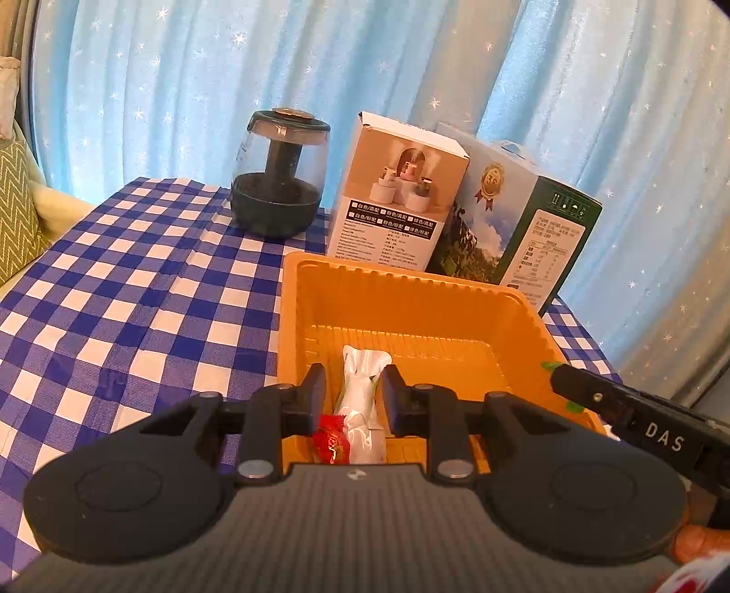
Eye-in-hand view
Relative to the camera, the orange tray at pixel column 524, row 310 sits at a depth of 34.7 cm.
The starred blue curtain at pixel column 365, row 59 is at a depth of 58.1 cm.
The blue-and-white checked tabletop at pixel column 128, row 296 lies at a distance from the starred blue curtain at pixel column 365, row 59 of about 61.1 cm.
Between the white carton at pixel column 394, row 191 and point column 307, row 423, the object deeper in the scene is the white carton at pixel column 394, row 191.
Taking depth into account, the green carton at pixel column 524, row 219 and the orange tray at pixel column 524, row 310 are 10.1 cm apart.
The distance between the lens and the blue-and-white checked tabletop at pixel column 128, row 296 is 28.6 cm.
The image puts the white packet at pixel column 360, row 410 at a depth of 24.0 cm.
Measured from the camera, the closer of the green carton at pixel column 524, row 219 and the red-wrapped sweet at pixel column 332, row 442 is the red-wrapped sweet.
